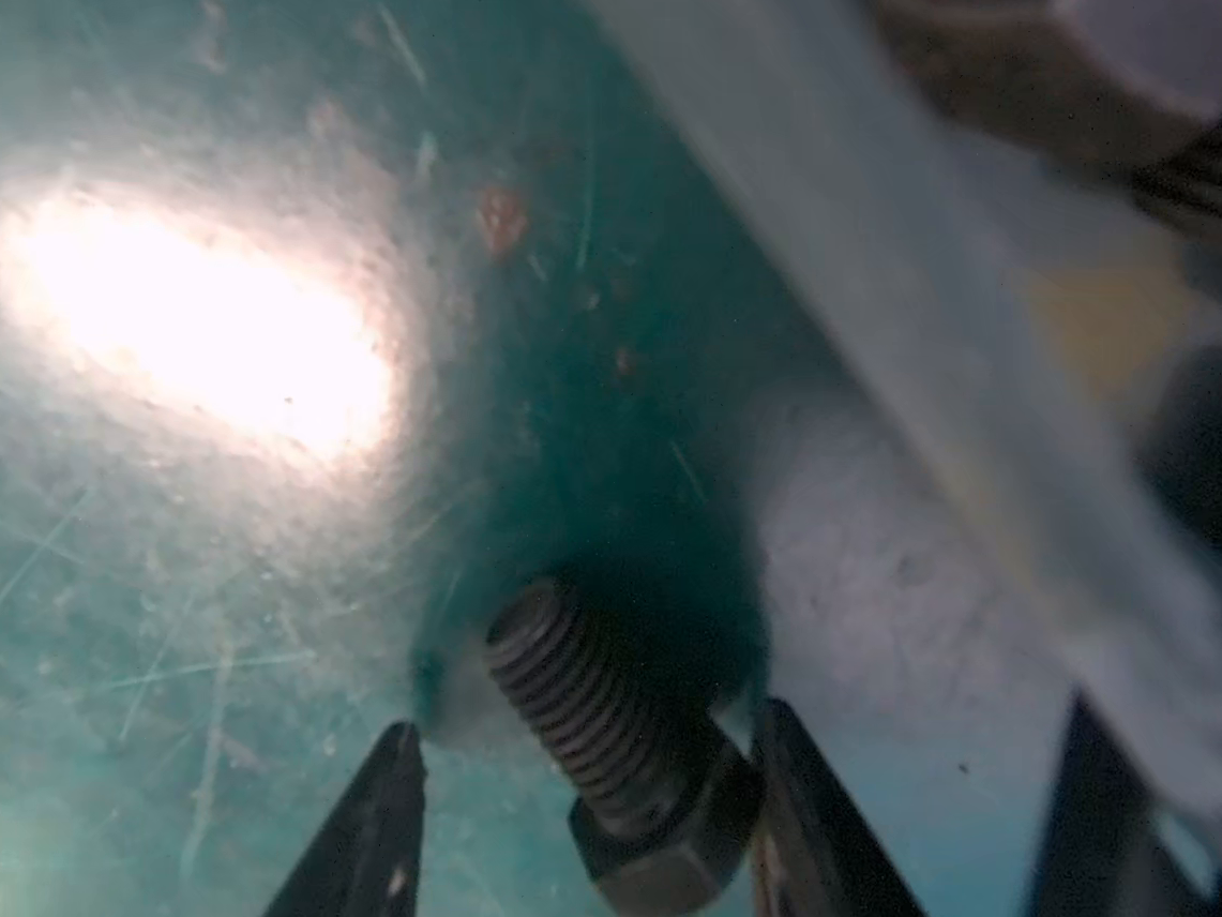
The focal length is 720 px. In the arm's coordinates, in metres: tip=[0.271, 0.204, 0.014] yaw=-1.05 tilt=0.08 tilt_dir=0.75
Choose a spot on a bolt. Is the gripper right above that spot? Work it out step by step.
Bolt: at (668, 786)
Going straight down, the gripper lands at: (550, 784)
Offset right in the picture ≈ 0.014 m
Offset up in the picture ≈ 0.008 m
Picture right, in the arm's axes = (cos(yaw), sin(yaw)) = (cos(-1.05), sin(-1.05)) = (0.498, -0.867)
Picture up, in the arm's axes = (-sin(yaw), cos(yaw)) = (0.867, 0.498)
Move = offset right * picture right + offset up * picture up = 0.014 * (0.498, -0.867) + 0.008 * (0.867, 0.498) = (0.014, -0.008) m
New position = tip + move = (0.271, 0.204) + (0.014, -0.008) = (0.285, 0.196) m
Length of the move = sqrt(0.014^2 + (-0.008)^2) = 0.016 m
Lined up (within 0.02 m)? 0.016 < 0.02, so yes
